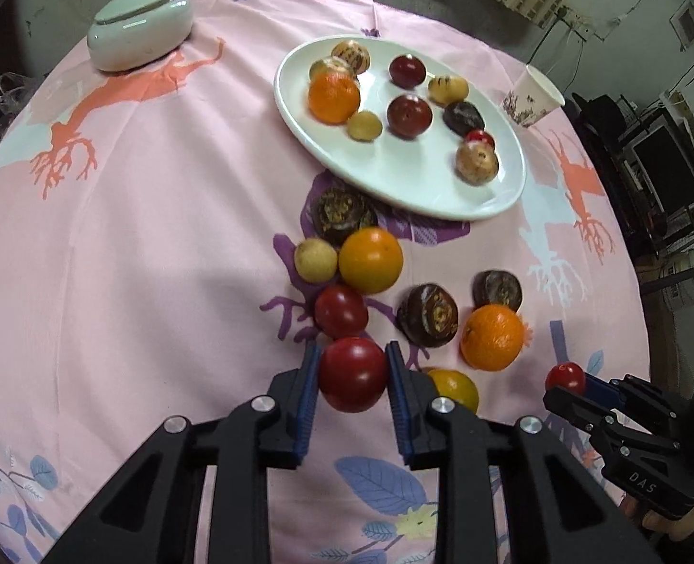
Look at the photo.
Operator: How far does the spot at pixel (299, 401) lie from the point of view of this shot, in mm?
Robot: I'd say 84 millimeters.
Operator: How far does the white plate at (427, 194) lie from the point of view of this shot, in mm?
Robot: I'd say 229 millimeters.
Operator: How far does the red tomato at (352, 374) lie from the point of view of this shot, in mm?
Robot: I'd say 106 millimeters.
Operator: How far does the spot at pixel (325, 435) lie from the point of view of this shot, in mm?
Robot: I'd say 163 millimeters.
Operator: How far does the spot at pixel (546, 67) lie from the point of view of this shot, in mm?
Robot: I'd say 760 millimeters.
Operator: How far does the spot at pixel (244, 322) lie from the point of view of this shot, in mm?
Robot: I'd say 169 millimeters.
